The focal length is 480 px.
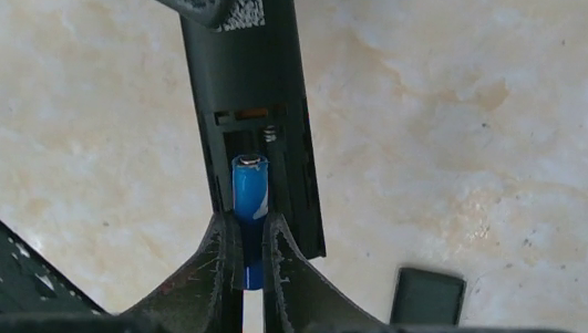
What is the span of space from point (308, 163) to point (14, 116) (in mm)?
272

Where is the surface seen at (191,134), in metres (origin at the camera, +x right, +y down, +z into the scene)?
(-0.070, -0.022, 0.319)

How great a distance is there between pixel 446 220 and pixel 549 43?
117mm

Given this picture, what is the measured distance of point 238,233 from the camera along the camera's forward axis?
12.0cm

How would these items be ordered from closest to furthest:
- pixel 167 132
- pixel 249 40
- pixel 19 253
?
pixel 249 40 → pixel 167 132 → pixel 19 253

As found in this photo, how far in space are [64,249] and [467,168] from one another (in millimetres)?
286

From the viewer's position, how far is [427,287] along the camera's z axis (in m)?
0.298

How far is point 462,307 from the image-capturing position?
0.302 m

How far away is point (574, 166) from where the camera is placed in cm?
28.2

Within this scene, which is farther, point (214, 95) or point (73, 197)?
point (73, 197)

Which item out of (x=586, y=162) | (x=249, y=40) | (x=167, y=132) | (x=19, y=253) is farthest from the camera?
(x=19, y=253)

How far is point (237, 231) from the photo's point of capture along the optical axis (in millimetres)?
121

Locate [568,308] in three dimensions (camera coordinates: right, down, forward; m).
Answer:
(0.161, 0.083, 0.292)

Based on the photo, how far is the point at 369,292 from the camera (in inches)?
12.27

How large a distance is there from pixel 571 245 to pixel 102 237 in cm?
30.5

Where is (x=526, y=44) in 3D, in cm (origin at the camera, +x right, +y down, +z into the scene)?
(13.2, -7.0, 27.7)

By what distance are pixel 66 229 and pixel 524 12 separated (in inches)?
13.16

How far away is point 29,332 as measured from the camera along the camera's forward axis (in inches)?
1.26

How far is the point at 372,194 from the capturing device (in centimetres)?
30.3

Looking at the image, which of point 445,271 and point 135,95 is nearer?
point 445,271

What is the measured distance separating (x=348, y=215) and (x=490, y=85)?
114mm

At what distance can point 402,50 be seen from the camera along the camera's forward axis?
0.289m

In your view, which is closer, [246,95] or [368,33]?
[246,95]
